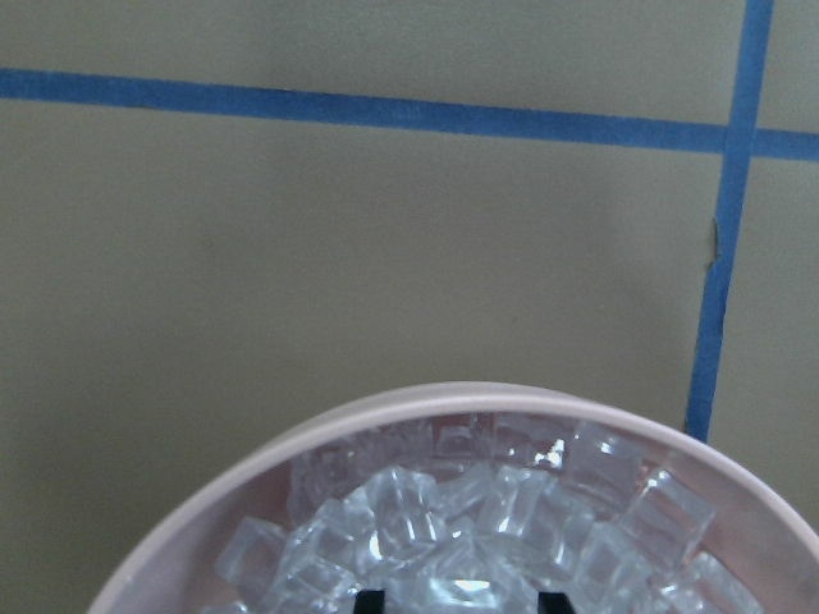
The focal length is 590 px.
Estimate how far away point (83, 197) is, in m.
0.21
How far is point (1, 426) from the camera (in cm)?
21.8
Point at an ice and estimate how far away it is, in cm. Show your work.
Pixel: (667, 521)
Edges: (635, 499), (696, 545)
Apparent size = sqrt((696 - 635)^2 + (545 - 499)^2) = 76 px
Real size ≈ 2.3 cm
Depth = focal length * real size / apparent size = 590 * 2.3 / 76 = 17.9 cm
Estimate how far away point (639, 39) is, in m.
0.21
